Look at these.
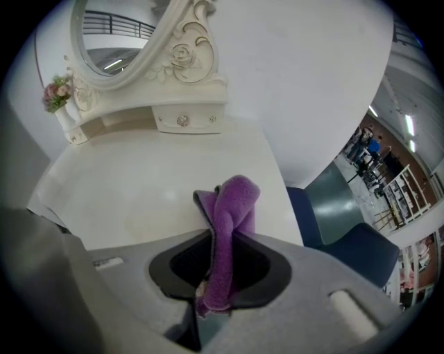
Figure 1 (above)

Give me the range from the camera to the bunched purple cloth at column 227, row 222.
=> It's about 9.6 cm away.
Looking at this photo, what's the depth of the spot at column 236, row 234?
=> 9.1 cm from the camera.
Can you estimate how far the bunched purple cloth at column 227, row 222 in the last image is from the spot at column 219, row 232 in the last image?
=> Around 1.3 cm.
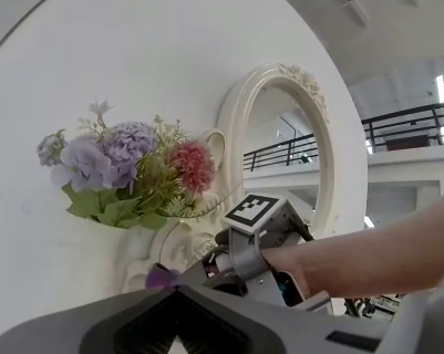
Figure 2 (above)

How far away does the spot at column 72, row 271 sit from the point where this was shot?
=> Estimated at 18.7 cm.
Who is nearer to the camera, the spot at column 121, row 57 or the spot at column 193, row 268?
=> Should be the spot at column 193, row 268.
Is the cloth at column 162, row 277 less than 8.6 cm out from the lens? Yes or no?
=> no
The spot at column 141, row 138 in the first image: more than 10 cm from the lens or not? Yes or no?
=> yes
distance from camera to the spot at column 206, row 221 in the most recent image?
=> It's about 31.7 cm away.
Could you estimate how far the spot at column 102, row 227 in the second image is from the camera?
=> 23.5 cm from the camera.
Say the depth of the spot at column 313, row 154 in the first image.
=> It's roughly 44.3 cm from the lens.
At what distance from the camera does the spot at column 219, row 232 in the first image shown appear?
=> It's roughly 9.2 cm from the lens.
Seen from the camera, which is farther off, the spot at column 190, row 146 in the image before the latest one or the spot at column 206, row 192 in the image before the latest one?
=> It would be the spot at column 190, row 146 in the image before the latest one.
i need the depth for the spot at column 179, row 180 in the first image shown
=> I'd estimate 16.4 cm.
